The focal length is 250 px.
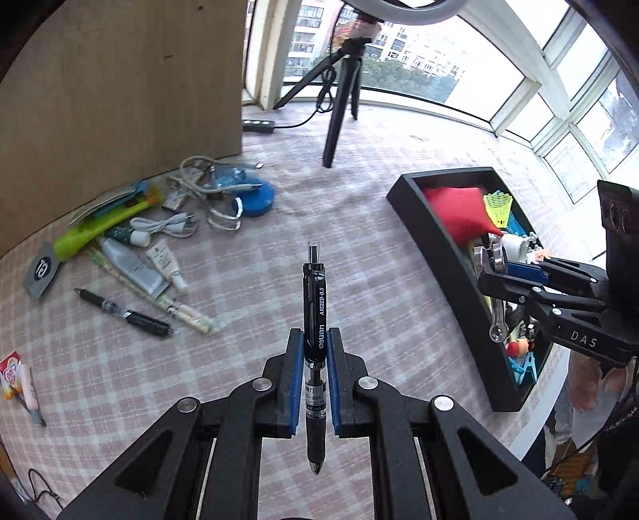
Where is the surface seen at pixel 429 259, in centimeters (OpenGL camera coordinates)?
(14.5, 1.6, -29.0)

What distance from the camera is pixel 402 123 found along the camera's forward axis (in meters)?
0.436

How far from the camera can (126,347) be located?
17.5 centimetres

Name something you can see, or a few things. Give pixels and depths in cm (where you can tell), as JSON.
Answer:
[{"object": "wooden board", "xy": [120, 80]}, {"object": "black Deli pen", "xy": [314, 316], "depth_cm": 11.1}, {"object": "sachet", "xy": [12, 374]}, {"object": "black tripod", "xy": [340, 100], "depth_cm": 26.0}, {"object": "clip", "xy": [497, 316]}, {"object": "container", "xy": [443, 248], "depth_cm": 26.4}]

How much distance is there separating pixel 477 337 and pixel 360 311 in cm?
15.9

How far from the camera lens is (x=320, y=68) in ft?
0.844

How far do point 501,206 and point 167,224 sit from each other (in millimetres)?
483

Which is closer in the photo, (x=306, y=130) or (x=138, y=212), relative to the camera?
(x=138, y=212)

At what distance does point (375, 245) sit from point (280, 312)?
0.137m

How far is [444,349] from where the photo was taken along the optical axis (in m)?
0.254

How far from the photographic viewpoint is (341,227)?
0.282 m

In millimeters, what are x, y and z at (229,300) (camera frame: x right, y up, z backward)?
(-81, -27, -220)

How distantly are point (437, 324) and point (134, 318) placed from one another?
328 mm

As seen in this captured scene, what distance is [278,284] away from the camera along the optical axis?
238 mm

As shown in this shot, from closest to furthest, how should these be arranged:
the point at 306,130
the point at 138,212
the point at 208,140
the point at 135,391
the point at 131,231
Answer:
the point at 135,391 → the point at 131,231 → the point at 138,212 → the point at 208,140 → the point at 306,130

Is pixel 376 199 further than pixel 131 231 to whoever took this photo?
Yes

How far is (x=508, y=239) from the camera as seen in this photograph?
0.256m

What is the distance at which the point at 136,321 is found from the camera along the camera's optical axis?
18.2 centimetres
